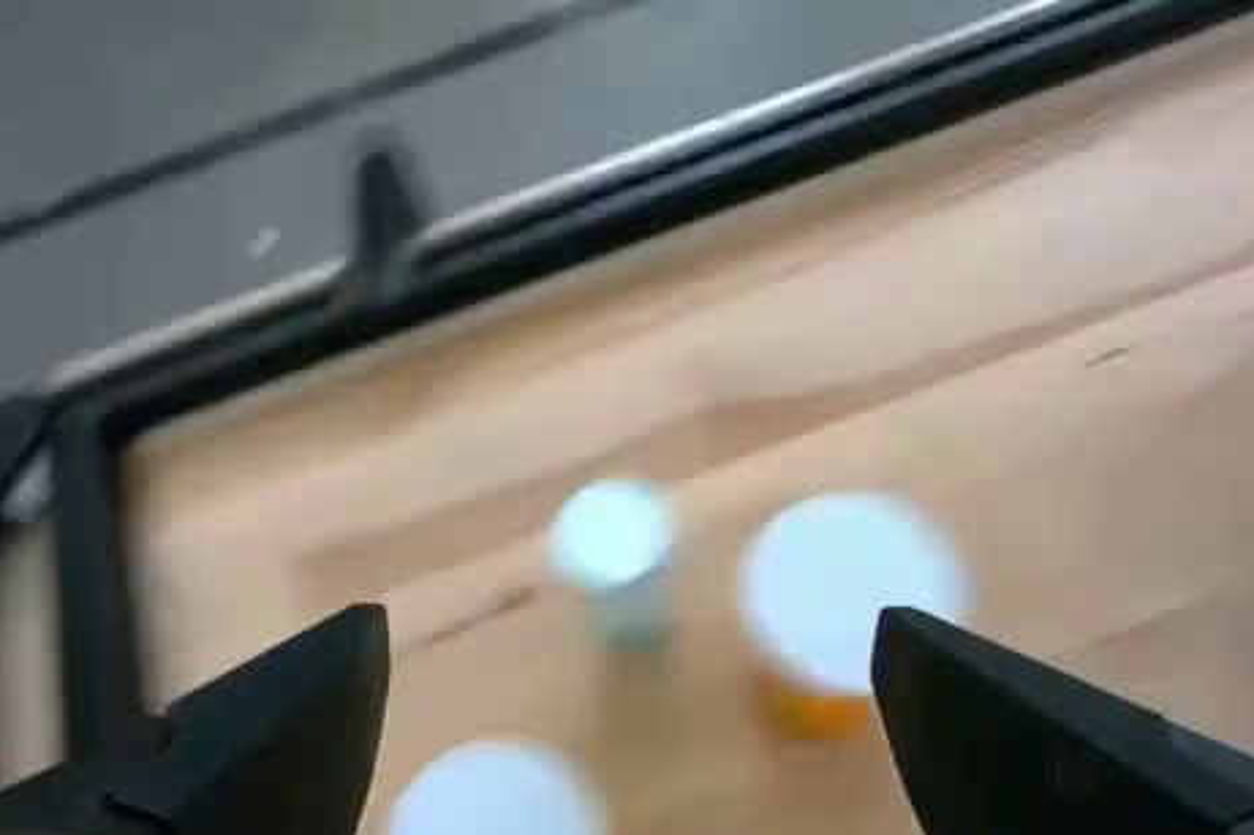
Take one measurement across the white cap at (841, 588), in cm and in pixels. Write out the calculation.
Actual size ≈ 4.6 cm
Endpoints: (765, 651), (927, 518)
Size in pixels = √((927 - 765)² + (651 - 518)²) = 210 px
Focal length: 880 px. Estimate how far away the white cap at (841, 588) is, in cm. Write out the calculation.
Distance from the camera = focal length × actual size / size in pixels = 880 × 4.6 / 210 = 19.3 cm
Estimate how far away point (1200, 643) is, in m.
0.236
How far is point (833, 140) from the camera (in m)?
0.324
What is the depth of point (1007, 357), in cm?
28.4
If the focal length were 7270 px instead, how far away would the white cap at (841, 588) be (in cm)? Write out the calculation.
Distance from the camera = focal length × actual size / size in pixels = 7270 × 4.6 / 210 = 159.2 cm
